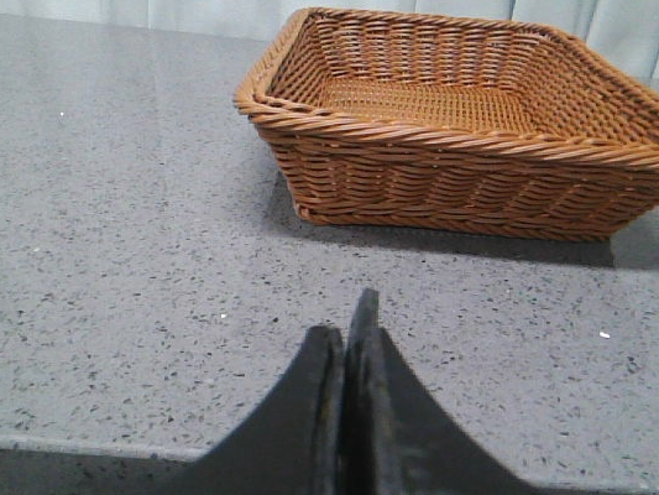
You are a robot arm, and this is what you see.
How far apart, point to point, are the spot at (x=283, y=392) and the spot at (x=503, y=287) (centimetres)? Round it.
22 centimetres
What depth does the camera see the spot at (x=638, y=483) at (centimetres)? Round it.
19 centimetres
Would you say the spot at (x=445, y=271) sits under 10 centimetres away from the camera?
no
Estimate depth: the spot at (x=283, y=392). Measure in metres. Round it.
0.08 metres
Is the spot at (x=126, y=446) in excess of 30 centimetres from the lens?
no
